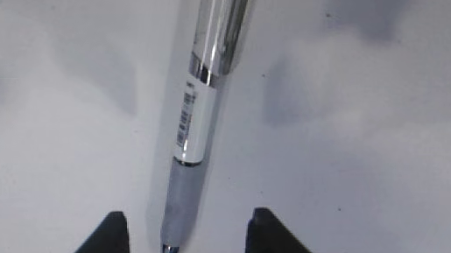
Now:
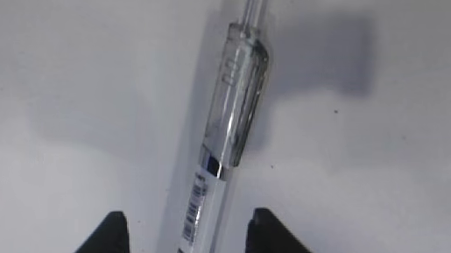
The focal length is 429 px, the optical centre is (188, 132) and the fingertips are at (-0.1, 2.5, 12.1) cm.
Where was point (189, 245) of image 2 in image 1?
[182, 151]
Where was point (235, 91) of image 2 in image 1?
out of view
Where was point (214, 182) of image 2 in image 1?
[204, 89]
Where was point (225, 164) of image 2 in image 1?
[214, 71]
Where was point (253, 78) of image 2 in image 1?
out of view
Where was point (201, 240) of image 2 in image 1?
[194, 146]
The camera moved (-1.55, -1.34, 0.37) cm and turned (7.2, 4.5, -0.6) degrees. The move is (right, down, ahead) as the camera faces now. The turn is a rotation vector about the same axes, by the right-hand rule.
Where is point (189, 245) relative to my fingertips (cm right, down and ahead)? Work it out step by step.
In image 1: (182, 151)
Lens distortion: small
With the camera's turn undone = (182, 151) rotated by (-7.2, -4.5, 0.6) degrees = (147, 206)
Parallax in x = 147 - 189 = -42 px
Pixels from centre = 147 - 188 = -41 px
Depth = (focal length * move right - pixels from centre * move ahead) / parallax = (429 * (-1.55) - (-41) * 0.37) / (-42) = (-664.95 - (-15.17)) / (-42) = -649.78 / (-42) = 15.5 cm
Right of the camera = (x - centre x) * depth / focal length = (189 - 188) * 15.5 / 429 = 0.0 cm
Down from the camera = (y - centre y) * depth / focal length = (245 - 132) * 15.5 / 429 = 4.1 cm
Offset = (right, down, depth) - fingertips = (0.0, 4.1, 15.5) - (-0.1, 2.5, 12.1) = (0.1, 1.6, 3.4) cm
Between the fingers? no
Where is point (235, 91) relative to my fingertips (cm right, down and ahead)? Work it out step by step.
In image 1: out of view, so can't triangulate
Depth by eye ~ 14.3 cm
Right of the camera = (x - centre x) * depth / focal length = (235 - 188) * 14.3 / 429 = 1.6 cm
Down from the camera = (y - centre y) * depth / focal length = (91 - 132) * 14.3 / 429 = -1.4 cm
Offset = (right, down, depth) - fingertips = (1.6, -1.4, 14.3) - (-0.1, 2.5, 12.1) = (1.7, -3.9, 2.2) cm
Between the fingers? no
